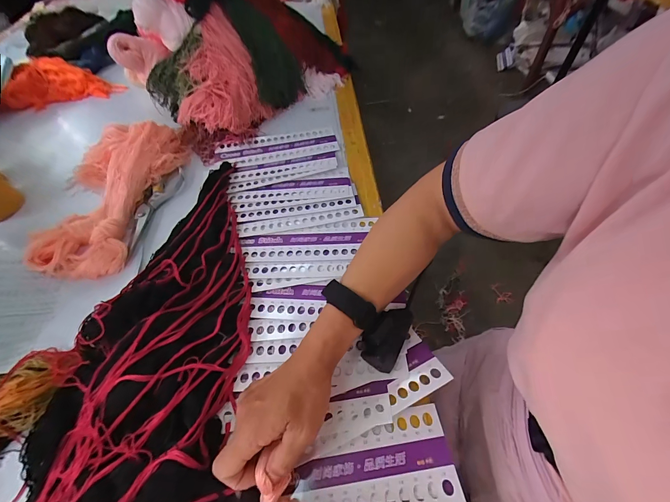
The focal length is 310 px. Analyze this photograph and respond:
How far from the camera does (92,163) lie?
601 mm

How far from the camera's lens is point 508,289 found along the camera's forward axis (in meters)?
1.12

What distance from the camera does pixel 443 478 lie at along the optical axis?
0.949 ft

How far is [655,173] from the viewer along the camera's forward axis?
0.17 meters

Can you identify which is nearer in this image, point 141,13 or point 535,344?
point 535,344

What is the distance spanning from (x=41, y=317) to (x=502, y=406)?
593 millimetres

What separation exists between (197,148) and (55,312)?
375 mm

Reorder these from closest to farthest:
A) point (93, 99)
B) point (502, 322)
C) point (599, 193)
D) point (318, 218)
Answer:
point (599, 193) → point (318, 218) → point (93, 99) → point (502, 322)

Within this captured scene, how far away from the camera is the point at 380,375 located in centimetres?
33.7

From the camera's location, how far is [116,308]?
1.213 feet

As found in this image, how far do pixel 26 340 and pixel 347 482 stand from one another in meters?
0.44

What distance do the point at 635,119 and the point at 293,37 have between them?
0.82m

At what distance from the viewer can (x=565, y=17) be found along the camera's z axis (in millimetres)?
1713

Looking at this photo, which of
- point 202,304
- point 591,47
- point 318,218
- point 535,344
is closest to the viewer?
point 535,344

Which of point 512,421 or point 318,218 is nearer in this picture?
point 512,421

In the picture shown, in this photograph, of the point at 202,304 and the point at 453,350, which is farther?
the point at 453,350

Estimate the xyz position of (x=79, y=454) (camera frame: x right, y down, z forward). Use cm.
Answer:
(-24.5, 19.5, 29.7)

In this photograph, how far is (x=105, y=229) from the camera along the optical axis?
0.48 meters

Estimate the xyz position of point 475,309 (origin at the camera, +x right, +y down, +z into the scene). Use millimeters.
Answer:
(503, 209, 1108)

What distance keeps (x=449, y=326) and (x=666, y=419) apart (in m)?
0.96

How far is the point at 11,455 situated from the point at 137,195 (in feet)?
1.23

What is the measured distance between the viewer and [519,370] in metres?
0.24

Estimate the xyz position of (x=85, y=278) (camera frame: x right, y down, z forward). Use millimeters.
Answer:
(-366, 40, 452)
